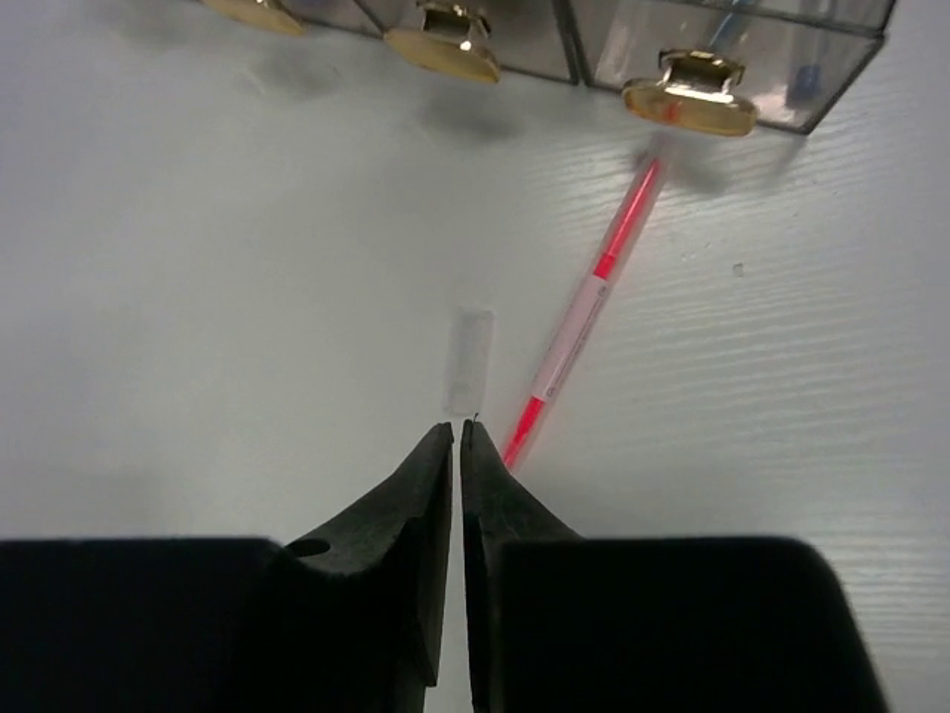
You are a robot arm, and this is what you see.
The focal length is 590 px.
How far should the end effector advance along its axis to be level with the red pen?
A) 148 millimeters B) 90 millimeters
B
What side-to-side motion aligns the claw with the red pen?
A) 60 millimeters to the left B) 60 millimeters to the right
B
